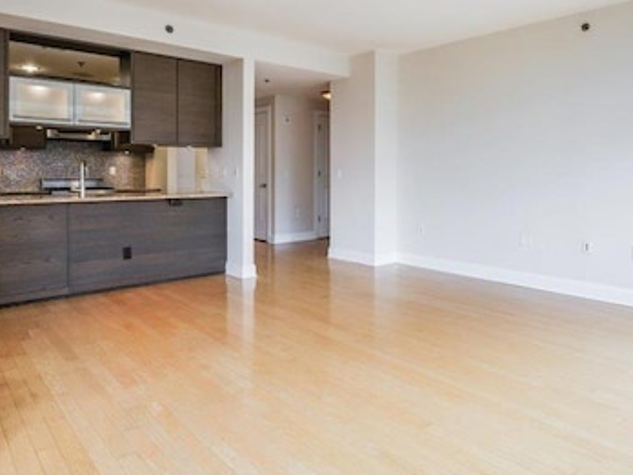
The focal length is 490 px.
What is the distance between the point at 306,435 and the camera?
7.55 feet

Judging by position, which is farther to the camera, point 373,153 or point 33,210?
point 373,153

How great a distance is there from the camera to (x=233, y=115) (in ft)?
18.0

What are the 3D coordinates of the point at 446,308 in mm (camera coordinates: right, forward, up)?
(1144, 4204, -595)

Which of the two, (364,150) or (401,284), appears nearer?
(401,284)

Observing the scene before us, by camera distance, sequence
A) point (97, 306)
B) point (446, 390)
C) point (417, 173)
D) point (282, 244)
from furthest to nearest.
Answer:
point (282, 244)
point (417, 173)
point (97, 306)
point (446, 390)

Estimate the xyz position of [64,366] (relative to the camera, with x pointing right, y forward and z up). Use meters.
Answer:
(-1.46, 3.18, -0.74)

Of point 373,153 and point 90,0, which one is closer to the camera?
point 90,0

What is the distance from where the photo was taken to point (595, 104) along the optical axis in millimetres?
4146

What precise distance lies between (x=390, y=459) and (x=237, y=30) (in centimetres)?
450

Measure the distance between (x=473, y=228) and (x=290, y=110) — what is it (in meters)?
3.91

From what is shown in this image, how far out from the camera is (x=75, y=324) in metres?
4.01

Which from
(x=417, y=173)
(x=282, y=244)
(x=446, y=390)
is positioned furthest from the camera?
(x=282, y=244)

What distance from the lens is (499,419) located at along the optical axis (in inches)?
92.9

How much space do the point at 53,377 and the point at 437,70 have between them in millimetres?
4753

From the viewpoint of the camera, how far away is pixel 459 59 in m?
5.28

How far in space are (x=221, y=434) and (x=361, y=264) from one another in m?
3.97

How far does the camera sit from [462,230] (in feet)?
17.9

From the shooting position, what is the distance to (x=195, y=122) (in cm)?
555

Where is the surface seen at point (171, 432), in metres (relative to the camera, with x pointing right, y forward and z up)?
(-0.62, 2.38, -0.85)

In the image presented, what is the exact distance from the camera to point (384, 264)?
6.13m

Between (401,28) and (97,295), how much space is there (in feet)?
13.1

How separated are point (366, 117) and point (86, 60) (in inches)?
125
